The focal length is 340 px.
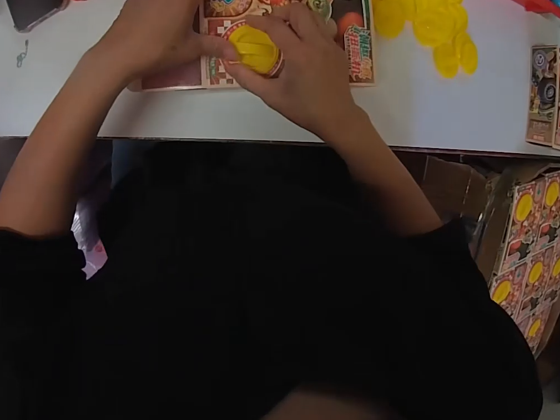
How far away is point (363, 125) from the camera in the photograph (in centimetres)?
29.9

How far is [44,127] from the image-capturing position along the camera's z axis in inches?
8.40

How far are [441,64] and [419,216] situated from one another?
0.791 feet

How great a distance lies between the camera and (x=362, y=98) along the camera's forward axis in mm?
410

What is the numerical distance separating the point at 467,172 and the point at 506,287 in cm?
26.1

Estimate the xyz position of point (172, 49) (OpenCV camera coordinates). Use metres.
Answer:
(-0.081, -0.123, 0.232)

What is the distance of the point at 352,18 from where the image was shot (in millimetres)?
318

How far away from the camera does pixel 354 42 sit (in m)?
0.32

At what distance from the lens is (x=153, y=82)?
29.5 cm

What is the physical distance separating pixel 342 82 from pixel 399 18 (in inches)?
7.84

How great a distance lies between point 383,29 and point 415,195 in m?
0.22

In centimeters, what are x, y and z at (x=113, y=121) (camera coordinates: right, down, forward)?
(-18.8, -9.8, 34.4)

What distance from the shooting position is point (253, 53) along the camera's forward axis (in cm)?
29.4

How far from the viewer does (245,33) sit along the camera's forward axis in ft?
0.94

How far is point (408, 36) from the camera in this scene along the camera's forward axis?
1.292 ft

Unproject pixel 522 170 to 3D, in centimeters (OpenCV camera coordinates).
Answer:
(46.3, -5.4, 52.3)
